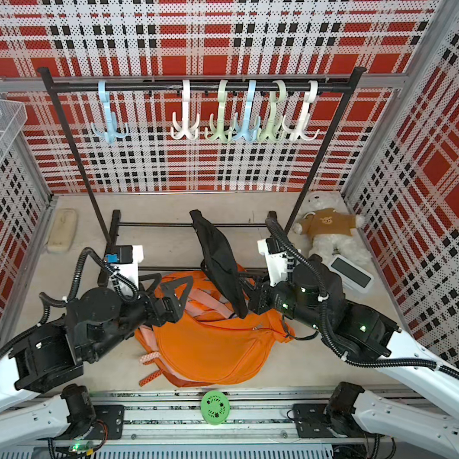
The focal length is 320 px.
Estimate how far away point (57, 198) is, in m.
1.237
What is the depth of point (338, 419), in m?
0.649
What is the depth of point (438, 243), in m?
0.837
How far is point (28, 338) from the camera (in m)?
0.460
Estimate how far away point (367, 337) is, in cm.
47.9
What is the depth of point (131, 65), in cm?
89.1
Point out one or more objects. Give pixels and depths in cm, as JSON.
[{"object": "beige glasses case", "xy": [65, 221], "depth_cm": 110.0}, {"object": "green round disc", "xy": [215, 406], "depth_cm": 73.3}]
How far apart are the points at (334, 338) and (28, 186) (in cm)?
109.3
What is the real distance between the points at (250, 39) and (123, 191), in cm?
71.2
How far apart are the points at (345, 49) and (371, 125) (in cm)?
29.8
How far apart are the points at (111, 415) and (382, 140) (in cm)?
113.8
